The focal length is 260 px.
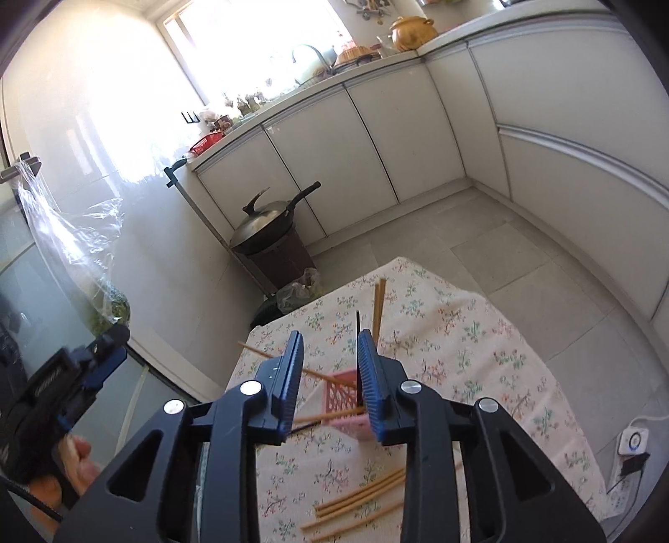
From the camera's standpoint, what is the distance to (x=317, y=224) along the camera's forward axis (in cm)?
127.3

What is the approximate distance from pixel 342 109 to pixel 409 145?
0.35 m

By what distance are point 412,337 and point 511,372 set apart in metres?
0.18

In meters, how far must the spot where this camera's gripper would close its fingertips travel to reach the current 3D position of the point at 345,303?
0.44

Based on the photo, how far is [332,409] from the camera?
0.29m

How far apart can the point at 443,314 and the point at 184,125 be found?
151.0 cm

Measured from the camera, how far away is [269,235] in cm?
96.4

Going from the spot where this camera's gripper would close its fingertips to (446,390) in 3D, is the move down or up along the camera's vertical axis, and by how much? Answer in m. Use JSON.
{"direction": "down", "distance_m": 0.130}

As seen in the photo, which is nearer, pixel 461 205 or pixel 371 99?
pixel 371 99

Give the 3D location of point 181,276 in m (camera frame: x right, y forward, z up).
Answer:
(-0.507, 0.777, 0.000)

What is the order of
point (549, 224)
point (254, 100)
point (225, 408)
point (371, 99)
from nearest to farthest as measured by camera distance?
point (225, 408), point (549, 224), point (371, 99), point (254, 100)

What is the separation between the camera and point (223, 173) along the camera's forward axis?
1.08 metres

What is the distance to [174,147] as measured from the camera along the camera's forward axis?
37.55 inches

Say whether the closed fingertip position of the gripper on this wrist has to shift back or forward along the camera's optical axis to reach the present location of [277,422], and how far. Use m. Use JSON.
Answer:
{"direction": "back", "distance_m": 0.060}

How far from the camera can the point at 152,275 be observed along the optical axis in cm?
64.4

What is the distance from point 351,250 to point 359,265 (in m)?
0.15

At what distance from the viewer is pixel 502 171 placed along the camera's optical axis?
78.0cm

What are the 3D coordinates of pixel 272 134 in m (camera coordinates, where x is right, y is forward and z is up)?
(-0.256, 0.999, 0.627)

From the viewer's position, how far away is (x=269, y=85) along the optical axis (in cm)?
130.3

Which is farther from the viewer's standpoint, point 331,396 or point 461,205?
point 461,205

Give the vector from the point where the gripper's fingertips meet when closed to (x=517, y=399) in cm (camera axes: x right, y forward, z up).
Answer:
(25.0, 12.0, -13.0)

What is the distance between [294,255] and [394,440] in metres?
1.04

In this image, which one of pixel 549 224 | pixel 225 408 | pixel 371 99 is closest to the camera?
pixel 225 408

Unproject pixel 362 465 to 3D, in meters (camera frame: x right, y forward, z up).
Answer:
(0.046, 0.291, -0.267)

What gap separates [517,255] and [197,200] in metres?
1.33

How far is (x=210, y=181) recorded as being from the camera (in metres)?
1.09

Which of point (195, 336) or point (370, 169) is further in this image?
point (370, 169)
